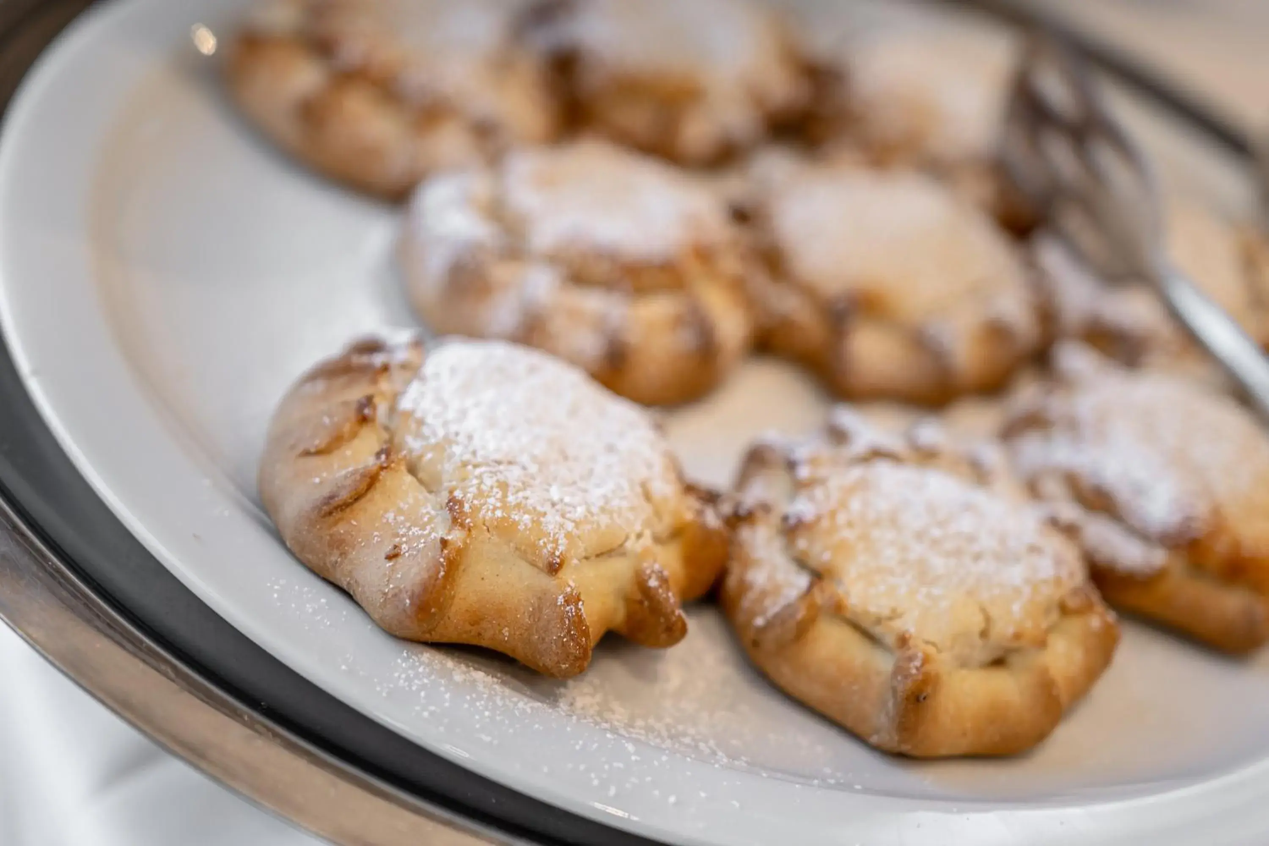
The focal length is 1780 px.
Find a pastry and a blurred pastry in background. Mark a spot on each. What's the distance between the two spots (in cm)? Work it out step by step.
Pastry: pixel (489, 500), depth ≈ 29.6 cm
Blurred pastry in background: pixel (586, 267), depth ≈ 36.5 cm
Offset in the image plane ≈ 4.7 cm
Depth offset = 36.5 - 29.6 = 6.9 cm
Straight-line distance = √(offset in the image plane² + depth offset²) = √(4.7² + 6.9²) = 8.3 cm
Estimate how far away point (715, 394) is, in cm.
38.5
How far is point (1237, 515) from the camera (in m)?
0.35
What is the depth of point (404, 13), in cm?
40.8
